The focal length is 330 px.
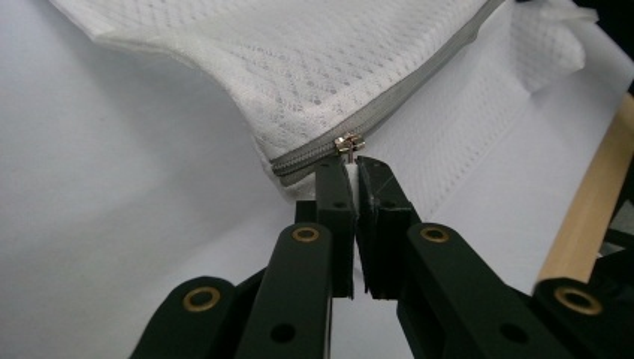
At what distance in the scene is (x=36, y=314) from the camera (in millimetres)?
111

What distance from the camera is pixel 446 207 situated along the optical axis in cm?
19.0

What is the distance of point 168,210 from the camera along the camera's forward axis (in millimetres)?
137

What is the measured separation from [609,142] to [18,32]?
1.476 ft

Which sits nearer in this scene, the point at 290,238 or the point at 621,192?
the point at 290,238

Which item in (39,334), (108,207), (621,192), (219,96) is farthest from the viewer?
(621,192)

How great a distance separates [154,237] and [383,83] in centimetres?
11.6

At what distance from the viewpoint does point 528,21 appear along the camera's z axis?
0.240 metres

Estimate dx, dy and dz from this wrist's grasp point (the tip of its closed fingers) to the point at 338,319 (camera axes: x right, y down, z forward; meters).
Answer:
(0.000, 0.061, 0.034)

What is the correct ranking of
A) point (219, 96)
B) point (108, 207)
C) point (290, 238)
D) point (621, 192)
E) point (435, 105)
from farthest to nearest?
1. point (621, 192)
2. point (435, 105)
3. point (219, 96)
4. point (108, 207)
5. point (290, 238)

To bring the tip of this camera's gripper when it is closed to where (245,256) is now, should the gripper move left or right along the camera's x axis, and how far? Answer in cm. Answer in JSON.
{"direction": "left", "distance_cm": 4.1}

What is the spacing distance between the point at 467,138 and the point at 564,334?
18.3 centimetres

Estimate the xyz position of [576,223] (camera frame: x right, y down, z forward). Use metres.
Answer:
(0.208, 0.035, 0.258)

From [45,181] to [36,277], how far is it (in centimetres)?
3.6

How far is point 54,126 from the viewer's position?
0.436 ft

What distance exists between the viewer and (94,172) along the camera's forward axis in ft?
0.434

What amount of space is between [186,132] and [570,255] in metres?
0.278

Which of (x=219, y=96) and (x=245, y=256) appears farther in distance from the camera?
(x=219, y=96)

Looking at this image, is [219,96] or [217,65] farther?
[219,96]

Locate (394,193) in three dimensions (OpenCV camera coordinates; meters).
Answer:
(0.020, 0.004, 0.085)

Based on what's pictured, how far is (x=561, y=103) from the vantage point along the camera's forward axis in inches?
10.69

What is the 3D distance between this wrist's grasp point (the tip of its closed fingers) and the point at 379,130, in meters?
0.090

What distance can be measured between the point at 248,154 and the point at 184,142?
3.0 cm

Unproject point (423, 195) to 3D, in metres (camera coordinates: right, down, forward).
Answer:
(0.062, 0.009, 0.187)

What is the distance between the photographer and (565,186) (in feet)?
0.778

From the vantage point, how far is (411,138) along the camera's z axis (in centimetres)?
19.9

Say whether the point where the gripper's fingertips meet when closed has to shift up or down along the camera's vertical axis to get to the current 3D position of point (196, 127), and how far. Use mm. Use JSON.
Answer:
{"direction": "up", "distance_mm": 27}
